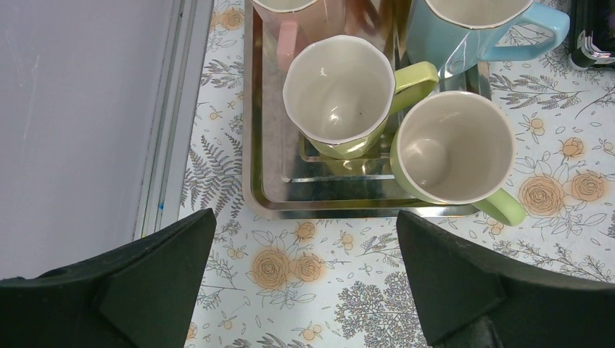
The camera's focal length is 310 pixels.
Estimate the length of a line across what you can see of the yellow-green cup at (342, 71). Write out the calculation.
Actual span ≈ 7.9 cm
Endpoints: (315, 42), (386, 119)
Span in pixels = √((386 - 315)² + (119 - 42)²) = 105 px
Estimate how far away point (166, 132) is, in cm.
40.4
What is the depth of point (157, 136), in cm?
42.6
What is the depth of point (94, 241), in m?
0.36
